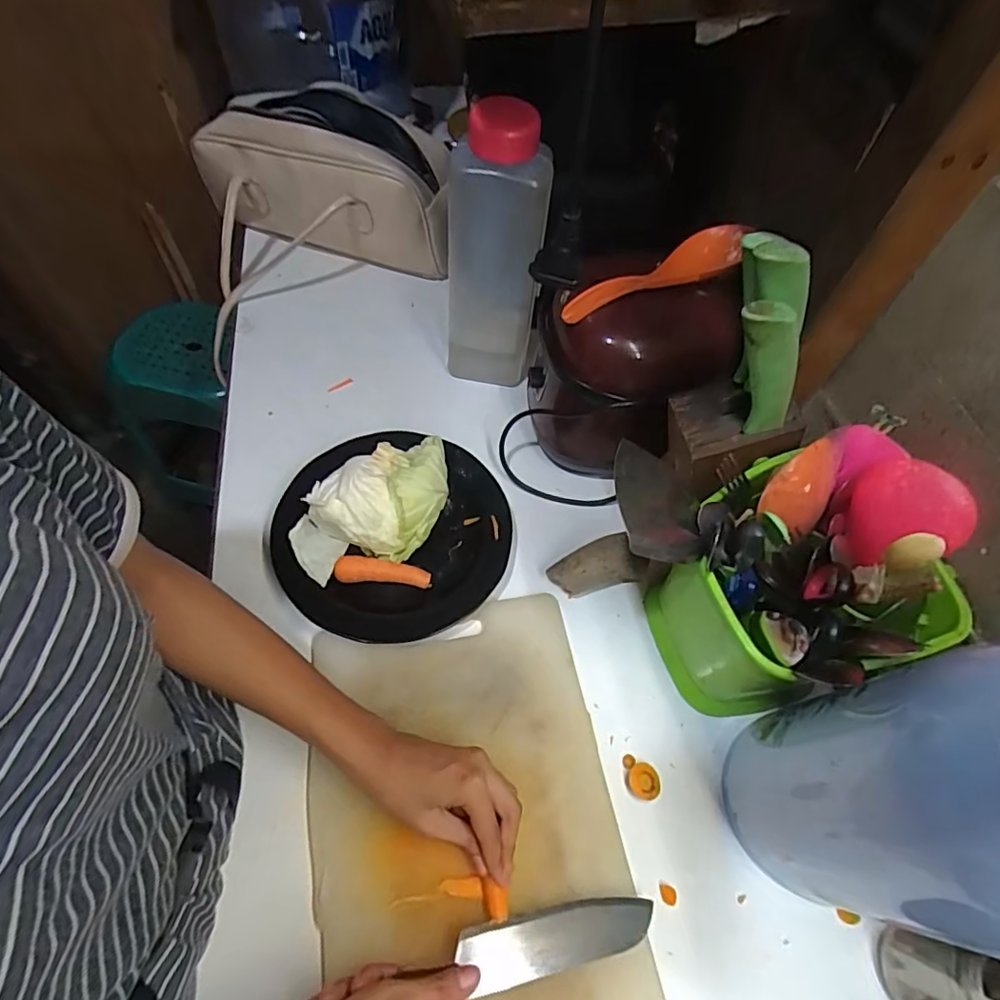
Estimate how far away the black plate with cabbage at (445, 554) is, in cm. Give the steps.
Endpoints: (268, 536), (512, 536)
Physical size ≈ 23.5 cm
Size in pixels = 512 − 268 = 244 px
Focal length ≈ 550 px
Depth = focal length × physical size ÷ size in pixels = 550 × 23.5 ÷ 244 = 53.0 cm
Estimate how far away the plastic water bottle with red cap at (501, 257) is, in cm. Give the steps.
Endpoints: (511, 96), (475, 380)
Physical size ≈ 31.4 cm
Size in pixels = √((511 − 475)² + (380 − 96)²) = 286 px
Depth = focal length × physical size ÷ size in pixels = 550 × 31.4 ÷ 286 = 60.4 cm
